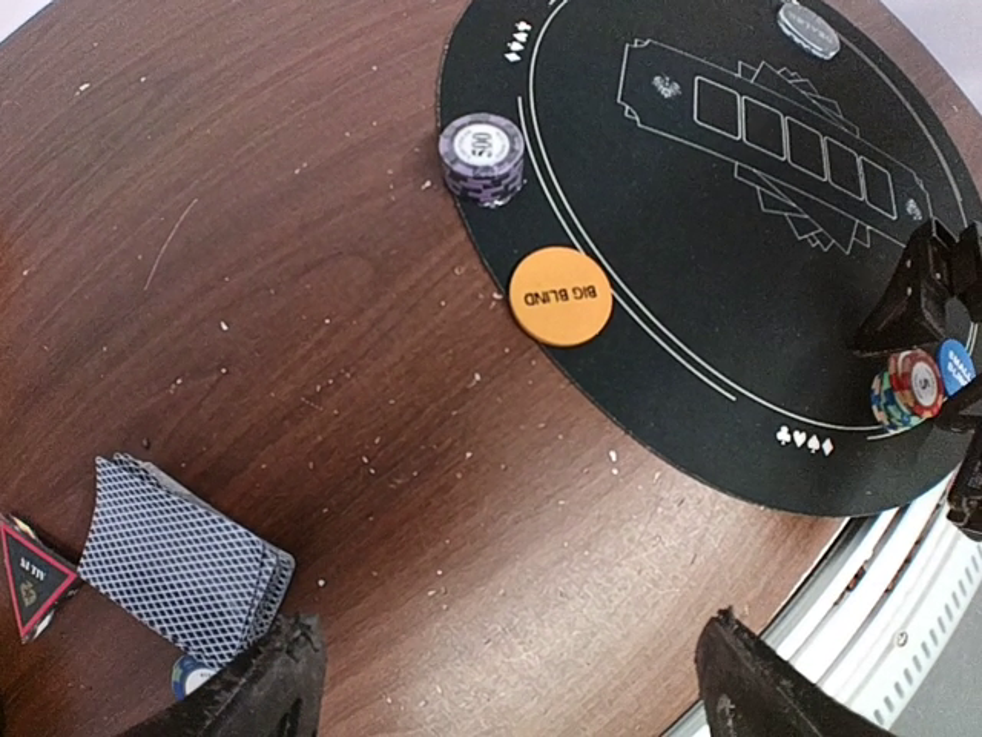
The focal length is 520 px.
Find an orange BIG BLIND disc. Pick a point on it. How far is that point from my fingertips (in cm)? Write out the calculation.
Where the fingertips would meet: at (510, 646), depth ~ 9.3 cm
Orange BIG BLIND disc: at (560, 295), depth ~ 23.5 cm
Forward = object depth - fingertip depth = 23.5 - 9.3 = 14.2 cm
Right of the fingertips ~ 2.5 cm
Down from the fingertips ~ -9.3 cm
Straight-line distance = sqrt(forward**2 + right**2 + down**2) = sqrt(14.2**2 + 2.5**2 + (-9.3)**2) = 17.2 cm
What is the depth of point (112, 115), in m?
0.232
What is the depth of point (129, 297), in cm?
21.4
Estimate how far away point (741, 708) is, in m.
0.072
